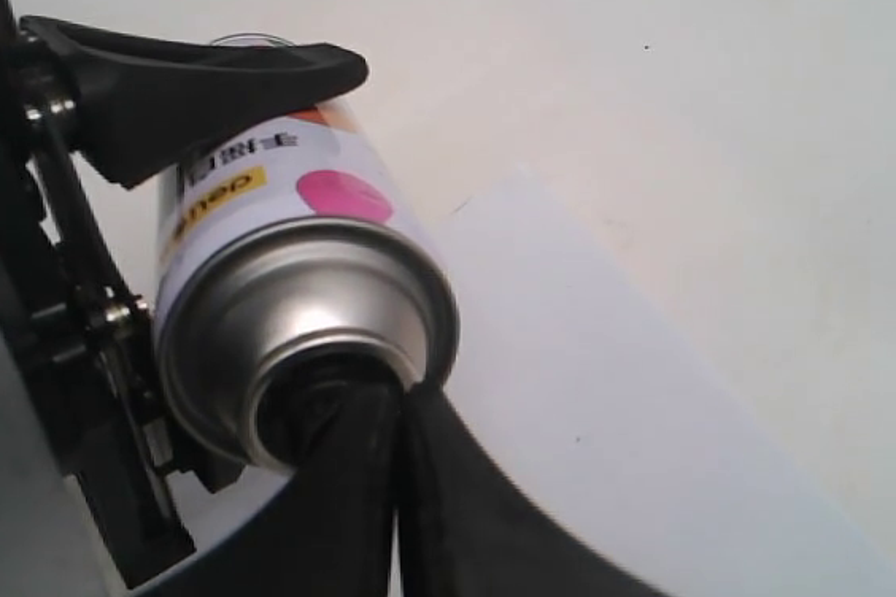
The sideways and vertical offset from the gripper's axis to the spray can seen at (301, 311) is 16 mm left and 18 mm up.
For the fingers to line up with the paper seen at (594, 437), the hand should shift 73 mm right.
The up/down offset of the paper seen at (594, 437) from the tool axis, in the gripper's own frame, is 79 mm down.
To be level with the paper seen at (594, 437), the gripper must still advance 133 mm.
